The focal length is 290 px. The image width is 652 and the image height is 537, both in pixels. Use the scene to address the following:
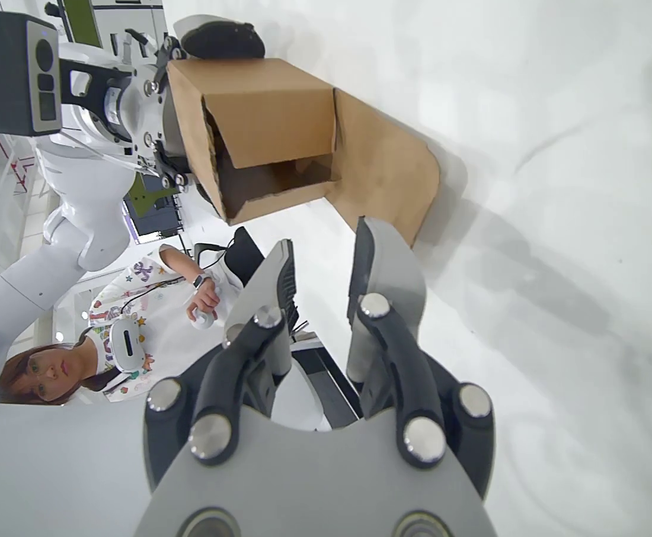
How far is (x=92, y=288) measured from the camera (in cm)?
439.7

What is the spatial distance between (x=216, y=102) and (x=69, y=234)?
1.587 ft

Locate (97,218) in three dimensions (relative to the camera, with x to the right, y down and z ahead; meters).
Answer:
(-0.364, -0.079, 0.429)

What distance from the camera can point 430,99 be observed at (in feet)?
0.357

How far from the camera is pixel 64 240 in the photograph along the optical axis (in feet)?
1.459

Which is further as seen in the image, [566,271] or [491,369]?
[491,369]

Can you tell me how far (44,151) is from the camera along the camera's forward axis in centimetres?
30.5

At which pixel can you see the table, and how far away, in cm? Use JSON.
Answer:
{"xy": [552, 118], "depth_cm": 7.6}

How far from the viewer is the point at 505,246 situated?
108mm

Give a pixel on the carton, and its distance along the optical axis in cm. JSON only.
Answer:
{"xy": [254, 115], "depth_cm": 14.3}

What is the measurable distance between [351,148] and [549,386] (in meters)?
0.157

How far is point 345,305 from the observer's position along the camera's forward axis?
0.267 metres

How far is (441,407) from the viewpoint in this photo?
69 mm

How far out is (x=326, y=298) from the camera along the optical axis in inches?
11.85

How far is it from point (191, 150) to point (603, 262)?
0.229 meters

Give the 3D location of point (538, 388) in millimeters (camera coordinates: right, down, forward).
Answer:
(93, 53, 121)

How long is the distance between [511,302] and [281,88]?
0.516 feet

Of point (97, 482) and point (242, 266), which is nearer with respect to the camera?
point (97, 482)

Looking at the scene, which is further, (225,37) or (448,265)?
(225,37)
